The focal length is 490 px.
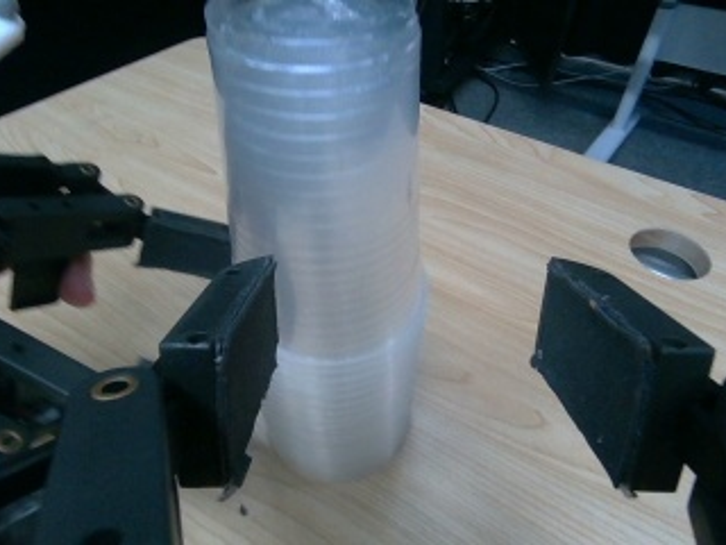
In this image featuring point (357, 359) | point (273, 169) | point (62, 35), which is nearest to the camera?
point (273, 169)

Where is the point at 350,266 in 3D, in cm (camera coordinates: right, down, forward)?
(-0.3, -0.2, 13.2)

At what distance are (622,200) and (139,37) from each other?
128.3cm

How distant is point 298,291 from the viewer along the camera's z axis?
0.453 ft

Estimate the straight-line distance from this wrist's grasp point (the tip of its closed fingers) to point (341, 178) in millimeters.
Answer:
32

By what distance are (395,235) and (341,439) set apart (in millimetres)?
95

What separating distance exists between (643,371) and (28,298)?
19.7cm

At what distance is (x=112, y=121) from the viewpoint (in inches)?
17.69

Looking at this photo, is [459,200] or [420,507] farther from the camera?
[459,200]

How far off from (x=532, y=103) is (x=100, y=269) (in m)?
1.720

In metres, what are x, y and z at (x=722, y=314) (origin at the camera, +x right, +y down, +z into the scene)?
(0.215, 0.025, 0.293)

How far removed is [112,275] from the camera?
31.3 centimetres

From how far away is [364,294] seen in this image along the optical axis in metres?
0.138

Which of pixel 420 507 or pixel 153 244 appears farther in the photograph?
pixel 420 507

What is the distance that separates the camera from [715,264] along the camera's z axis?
32.3 centimetres

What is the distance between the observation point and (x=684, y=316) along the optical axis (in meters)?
0.292

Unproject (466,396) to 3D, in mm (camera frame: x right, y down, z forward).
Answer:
(53, 64, 255)

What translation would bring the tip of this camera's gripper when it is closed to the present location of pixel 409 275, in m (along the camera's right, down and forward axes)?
(0.006, -0.005, 0.038)

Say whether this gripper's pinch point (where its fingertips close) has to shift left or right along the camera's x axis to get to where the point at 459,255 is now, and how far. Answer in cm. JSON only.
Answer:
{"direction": "right", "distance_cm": 5.6}

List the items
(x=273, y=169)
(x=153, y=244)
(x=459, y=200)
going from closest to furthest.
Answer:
(x=273, y=169)
(x=153, y=244)
(x=459, y=200)

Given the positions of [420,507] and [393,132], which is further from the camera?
[420,507]

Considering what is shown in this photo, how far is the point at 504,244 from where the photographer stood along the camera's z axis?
0.336m

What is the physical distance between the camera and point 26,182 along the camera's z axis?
167 mm

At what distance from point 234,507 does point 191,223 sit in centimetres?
12.5

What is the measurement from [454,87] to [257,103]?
1.810 meters

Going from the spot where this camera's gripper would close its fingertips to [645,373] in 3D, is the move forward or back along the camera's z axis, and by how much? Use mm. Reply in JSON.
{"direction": "back", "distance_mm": 43}

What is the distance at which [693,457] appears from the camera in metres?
0.069
